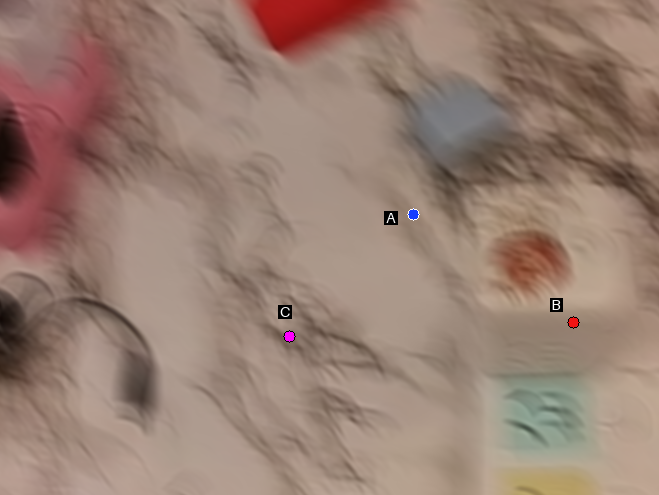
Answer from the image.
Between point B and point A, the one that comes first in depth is point B.
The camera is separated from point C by 0.388 metres.
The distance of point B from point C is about 0.153 metres.
